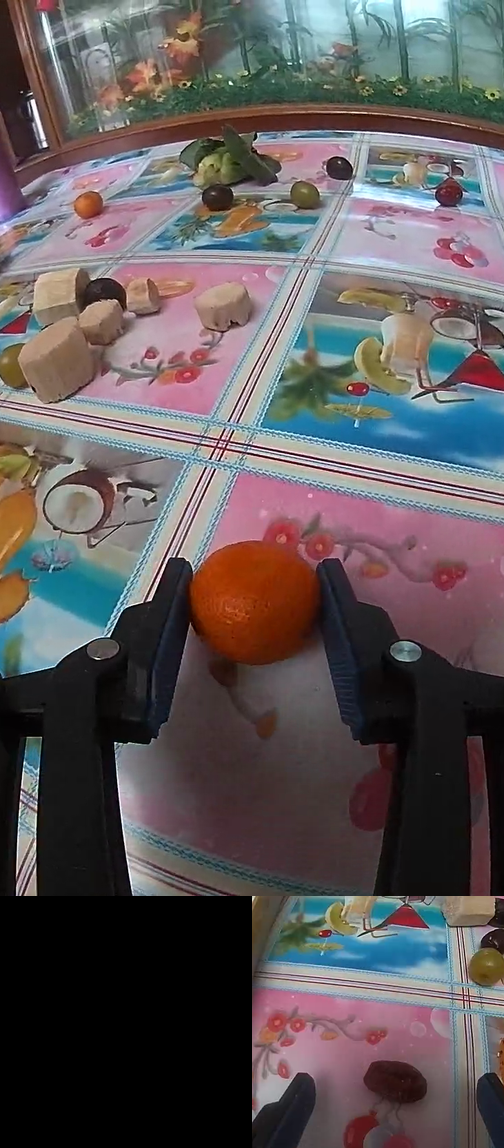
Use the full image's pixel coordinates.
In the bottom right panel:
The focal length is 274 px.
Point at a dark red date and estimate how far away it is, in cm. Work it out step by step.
Location: (395, 1081)
Endpoints: (368, 1067), (425, 1096)
Size in the image = sqrt((425 - 368)^2 + (1096 - 1067)^2) = 64 px
Actual size ≈ 3.2 cm
Depth = focal length * actual size / size in the image = 274 * 3.2 / 64 = 13.7 cm
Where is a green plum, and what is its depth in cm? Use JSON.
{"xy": [486, 965], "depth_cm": 16.2}
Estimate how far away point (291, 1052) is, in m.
0.136
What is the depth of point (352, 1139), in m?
0.116
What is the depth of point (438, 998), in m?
0.165
